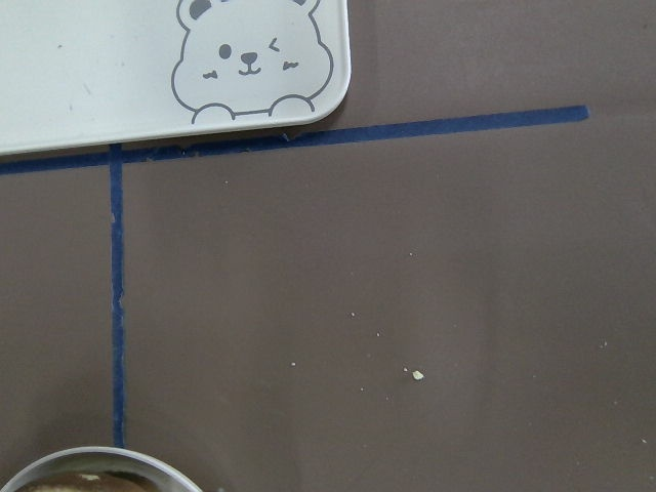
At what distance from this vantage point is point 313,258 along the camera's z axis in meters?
0.322

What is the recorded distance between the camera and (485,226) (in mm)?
309

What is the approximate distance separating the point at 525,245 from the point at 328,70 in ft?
0.577

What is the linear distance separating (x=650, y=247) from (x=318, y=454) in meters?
0.251

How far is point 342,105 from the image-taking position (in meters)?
0.324

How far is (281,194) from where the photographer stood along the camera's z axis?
32.7 cm

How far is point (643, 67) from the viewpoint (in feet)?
0.985

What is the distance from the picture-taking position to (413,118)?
31.8cm

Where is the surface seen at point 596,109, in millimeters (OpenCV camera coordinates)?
(172, -87, 303)

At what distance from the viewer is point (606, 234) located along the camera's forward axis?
0.298 meters

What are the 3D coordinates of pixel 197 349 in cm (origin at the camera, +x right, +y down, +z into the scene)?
(-9.1, 7.3, 33.0)

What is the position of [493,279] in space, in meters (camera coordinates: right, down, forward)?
(0.107, 0.023, 0.306)

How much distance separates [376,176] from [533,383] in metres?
0.167

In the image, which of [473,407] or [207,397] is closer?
[473,407]

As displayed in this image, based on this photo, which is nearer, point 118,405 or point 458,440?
point 458,440

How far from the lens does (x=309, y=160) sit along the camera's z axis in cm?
32.5

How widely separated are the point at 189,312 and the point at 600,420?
277 millimetres

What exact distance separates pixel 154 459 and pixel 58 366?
10.4 centimetres

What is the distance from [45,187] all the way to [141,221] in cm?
8.2

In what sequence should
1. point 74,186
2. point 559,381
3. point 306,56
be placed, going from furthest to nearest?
point 74,186 → point 306,56 → point 559,381

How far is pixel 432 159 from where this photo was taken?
0.315 m

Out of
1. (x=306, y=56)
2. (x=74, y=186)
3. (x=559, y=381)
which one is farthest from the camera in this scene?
(x=74, y=186)
